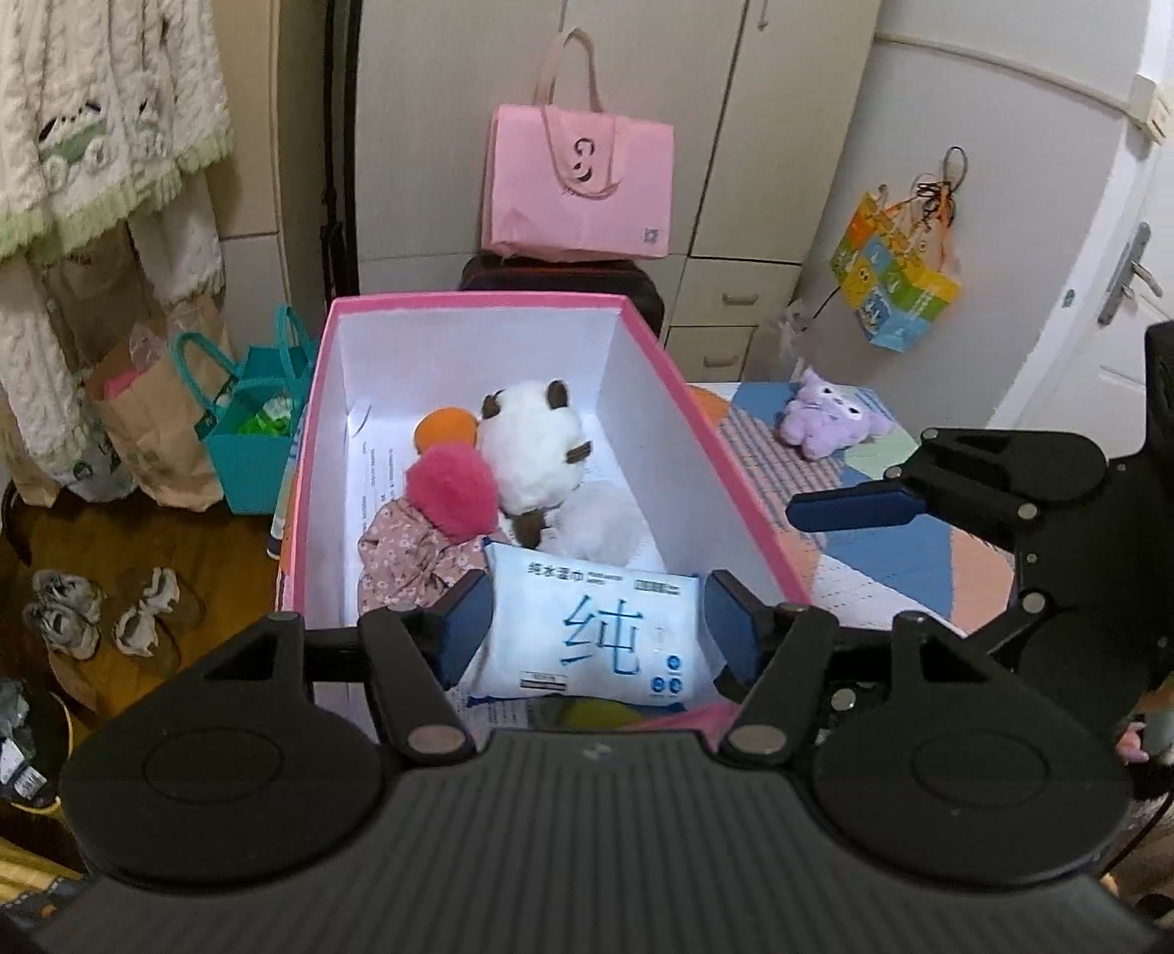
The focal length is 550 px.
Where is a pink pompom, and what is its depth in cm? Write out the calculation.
Position in the image: (450, 481)
Endpoints: (421, 455), (496, 526)
Size in the image = sqrt((496 - 421)^2 + (526 - 455)^2) = 103 px
Physical size ≈ 5.9 cm
Depth = focal length * physical size / size in the image = 550 * 5.9 / 103 = 31.5 cm
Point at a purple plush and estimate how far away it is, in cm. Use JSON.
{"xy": [821, 422], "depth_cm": 44.1}
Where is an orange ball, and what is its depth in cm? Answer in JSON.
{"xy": [450, 425], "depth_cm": 34.9}
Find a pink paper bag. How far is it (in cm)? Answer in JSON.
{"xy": [577, 187], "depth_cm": 83.8}
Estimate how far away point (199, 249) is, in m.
0.800
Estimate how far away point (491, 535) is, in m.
0.316
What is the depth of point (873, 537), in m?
0.395
